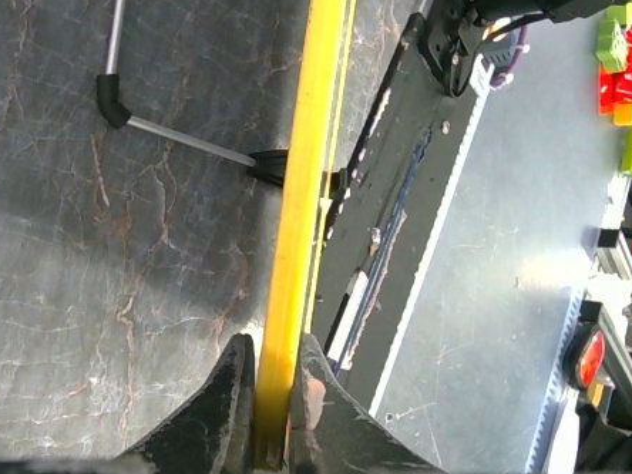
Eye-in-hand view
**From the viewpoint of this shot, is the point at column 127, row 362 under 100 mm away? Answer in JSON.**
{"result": false}

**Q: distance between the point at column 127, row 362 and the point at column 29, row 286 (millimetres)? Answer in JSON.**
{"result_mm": 67}

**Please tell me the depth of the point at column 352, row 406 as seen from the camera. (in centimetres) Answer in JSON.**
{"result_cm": 9.9}

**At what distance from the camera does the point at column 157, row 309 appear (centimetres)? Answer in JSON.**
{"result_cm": 32.4}

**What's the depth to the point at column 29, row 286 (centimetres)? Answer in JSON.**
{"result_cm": 27.0}

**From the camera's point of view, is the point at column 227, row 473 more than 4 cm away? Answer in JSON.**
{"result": true}

